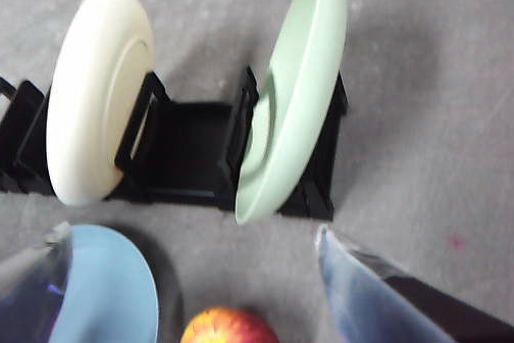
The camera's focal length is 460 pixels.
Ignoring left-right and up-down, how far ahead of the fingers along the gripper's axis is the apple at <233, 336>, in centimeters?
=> 12.3 centimeters
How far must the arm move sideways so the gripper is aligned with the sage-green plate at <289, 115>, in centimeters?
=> right 5.1 centimeters
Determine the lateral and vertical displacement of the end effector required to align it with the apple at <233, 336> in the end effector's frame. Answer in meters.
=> right 0.024 meters, down 0.151 meters
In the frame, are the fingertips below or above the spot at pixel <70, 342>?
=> above
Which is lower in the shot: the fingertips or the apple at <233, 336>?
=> the apple at <233, 336>
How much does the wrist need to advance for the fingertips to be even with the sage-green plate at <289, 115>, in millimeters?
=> 125 millimeters
